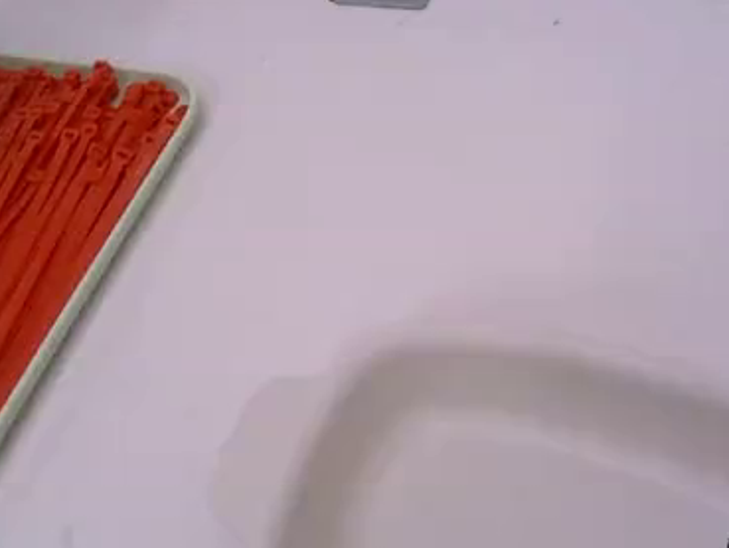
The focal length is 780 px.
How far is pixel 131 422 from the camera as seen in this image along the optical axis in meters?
0.33

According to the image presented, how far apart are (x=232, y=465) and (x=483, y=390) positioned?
106 millimetres

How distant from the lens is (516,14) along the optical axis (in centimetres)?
45.5

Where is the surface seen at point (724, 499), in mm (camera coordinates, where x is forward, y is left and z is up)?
(274, -128, -80)

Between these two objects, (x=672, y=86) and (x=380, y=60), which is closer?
(x=672, y=86)

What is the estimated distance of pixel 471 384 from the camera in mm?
299

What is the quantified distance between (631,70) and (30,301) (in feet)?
1.07

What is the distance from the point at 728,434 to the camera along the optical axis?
26.9 cm

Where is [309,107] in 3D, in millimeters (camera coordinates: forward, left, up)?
(434, 31, 92)

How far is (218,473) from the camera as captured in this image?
1.024 feet

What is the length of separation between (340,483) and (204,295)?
0.12m

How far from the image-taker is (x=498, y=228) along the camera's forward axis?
0.36m

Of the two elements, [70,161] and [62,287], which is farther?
[70,161]

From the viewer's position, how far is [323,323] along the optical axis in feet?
1.14

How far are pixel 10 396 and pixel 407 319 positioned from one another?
0.18m

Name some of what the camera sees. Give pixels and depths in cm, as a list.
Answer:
- dish [560,515]: 28.1 cm

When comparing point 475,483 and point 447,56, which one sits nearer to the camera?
point 475,483

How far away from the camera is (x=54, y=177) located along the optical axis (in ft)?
1.35
